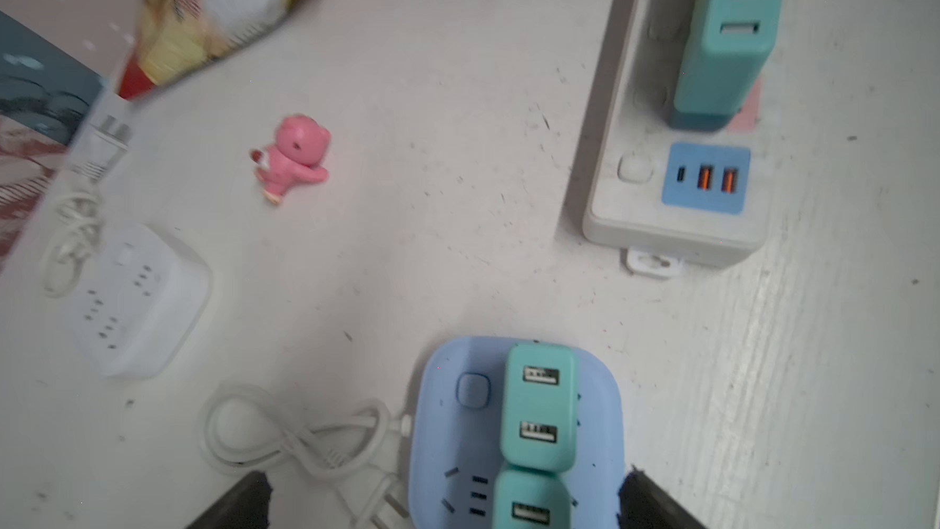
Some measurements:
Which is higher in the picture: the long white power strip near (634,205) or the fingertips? The long white power strip near (634,205) is higher in the picture.
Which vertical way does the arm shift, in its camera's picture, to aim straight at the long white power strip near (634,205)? Up, in the image.
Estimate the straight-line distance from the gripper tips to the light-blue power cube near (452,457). I estimate 85 millimetres.
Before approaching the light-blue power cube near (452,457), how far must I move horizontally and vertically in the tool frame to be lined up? It's 7 millimetres to the right and 61 millimetres down in the gripper's frame.
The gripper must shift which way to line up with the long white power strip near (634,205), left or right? That's right.
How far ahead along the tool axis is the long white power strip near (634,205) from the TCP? About 114 millimetres, forward only.
